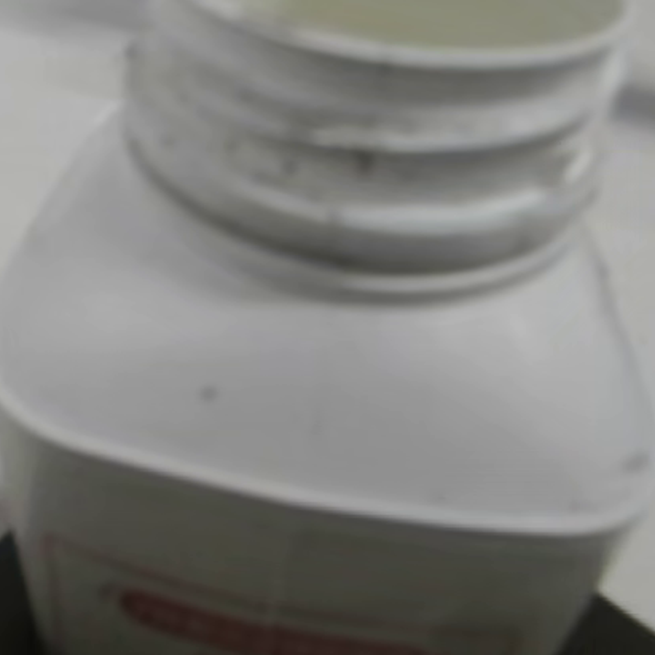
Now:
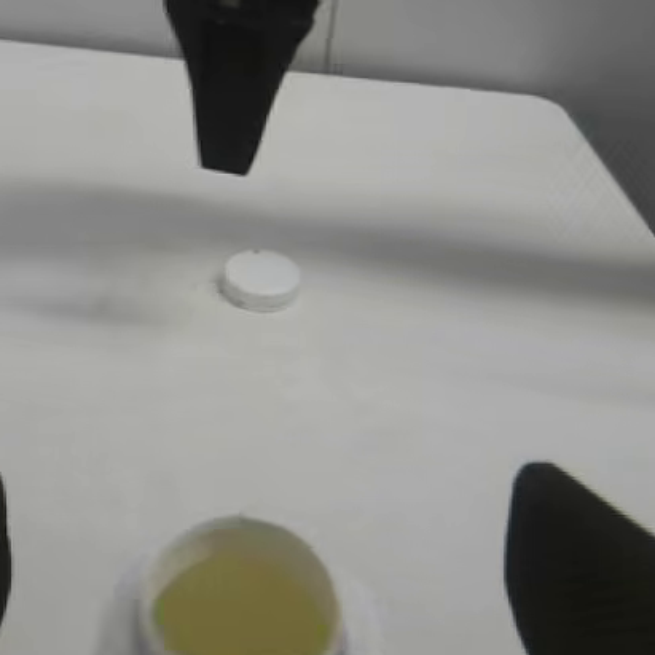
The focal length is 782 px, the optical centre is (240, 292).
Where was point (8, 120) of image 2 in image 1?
out of view
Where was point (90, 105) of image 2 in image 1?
out of view
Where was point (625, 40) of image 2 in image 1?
out of view
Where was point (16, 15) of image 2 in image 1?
out of view
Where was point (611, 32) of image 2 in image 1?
out of view
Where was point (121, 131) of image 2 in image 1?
out of view
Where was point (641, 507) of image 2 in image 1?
out of view
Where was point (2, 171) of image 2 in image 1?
out of view
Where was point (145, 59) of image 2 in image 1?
out of view
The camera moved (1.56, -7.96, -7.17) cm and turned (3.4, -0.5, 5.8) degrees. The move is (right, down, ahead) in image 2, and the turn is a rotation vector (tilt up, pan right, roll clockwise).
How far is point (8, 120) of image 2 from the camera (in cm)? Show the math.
Same point in image 1: out of view, so can't triangulate
Depth ≈ 55.6 cm
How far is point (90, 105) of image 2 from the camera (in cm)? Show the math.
Same point in image 1: out of view, so can't triangulate
Depth ≈ 58.7 cm
